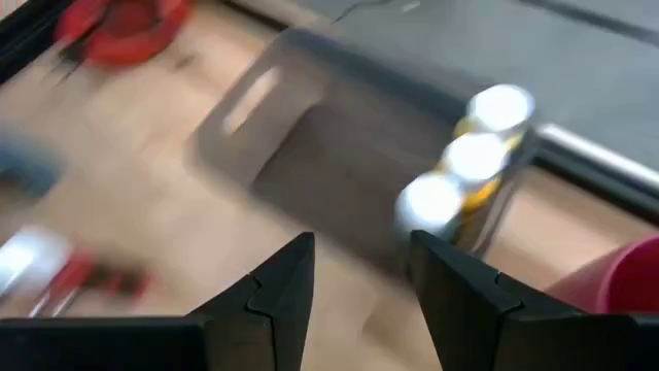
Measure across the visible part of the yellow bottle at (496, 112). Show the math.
True size ≈ 3.1 cm
Edges: (468, 106), (527, 120)
Apparent size = √((527 − 468)² + (120 − 106)²) = 61 px
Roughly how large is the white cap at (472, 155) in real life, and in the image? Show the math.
True size ≈ 2.7 cm
Edges: (456, 139), (494, 176)
Apparent size = √((494 − 456)² + (176 − 139)²) = 53 px
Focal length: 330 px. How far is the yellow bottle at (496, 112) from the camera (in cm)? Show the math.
Distance = focal length × true size / apparent size = 330 × 3.1 / 61 = 16.8 cm
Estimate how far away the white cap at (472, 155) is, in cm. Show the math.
Distance = focal length × true size / apparent size = 330 × 2.7 / 53 = 16.8 cm
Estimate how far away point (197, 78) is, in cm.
36.4
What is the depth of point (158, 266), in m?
0.280
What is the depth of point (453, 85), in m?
0.298
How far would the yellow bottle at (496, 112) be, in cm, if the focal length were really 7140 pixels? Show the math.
Distance = focal length × true size / apparent size = 7140 × 3.1 / 61 = 362.9 cm
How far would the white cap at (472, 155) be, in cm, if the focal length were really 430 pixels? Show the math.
Distance = focal length × true size / apparent size = 430 × 2.7 / 53 = 21.9 cm
